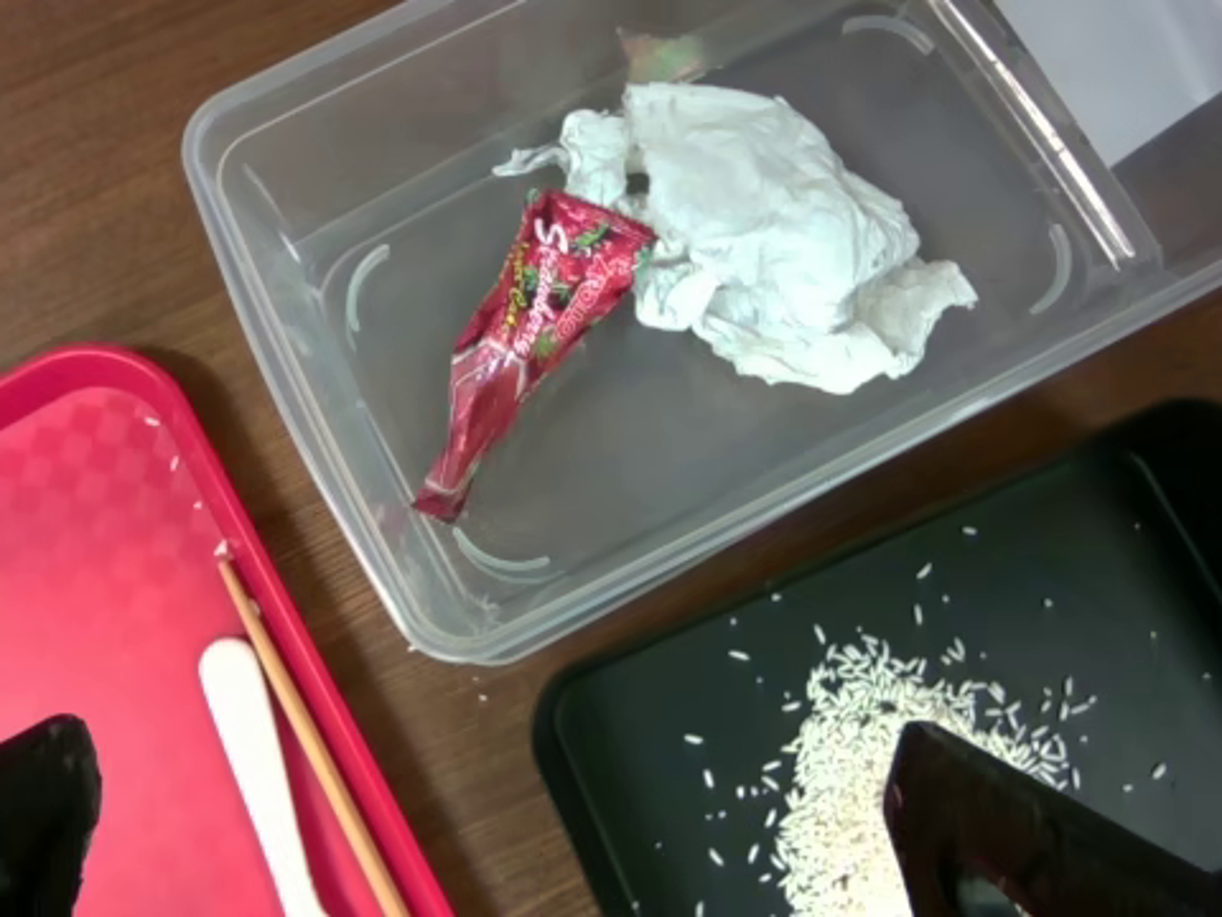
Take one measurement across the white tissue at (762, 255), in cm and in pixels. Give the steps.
Physical span ≈ 14.8 cm
Edge pixels: (610, 116), (894, 376)
Span in the image = √((894 − 610)² + (376 − 116)²) = 385 px
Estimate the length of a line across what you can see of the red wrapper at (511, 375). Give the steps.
Physical span ≈ 13.3 cm
Edge pixels: (438, 516), (599, 207)
Span in the image = √((599 − 438)² + (516 − 207)²) = 348 px
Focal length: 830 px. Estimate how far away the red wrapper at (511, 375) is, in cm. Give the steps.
Depth = focal length × physical span ÷ span in the image = 830 × 13.3 ÷ 348 = 31.7 cm
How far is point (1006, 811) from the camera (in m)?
0.074
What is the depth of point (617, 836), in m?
0.300
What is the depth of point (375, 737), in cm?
31.1
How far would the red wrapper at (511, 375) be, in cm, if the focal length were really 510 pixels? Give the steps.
Depth = focal length × physical span ÷ span in the image = 510 × 13.3 ÷ 348 = 19.5 cm
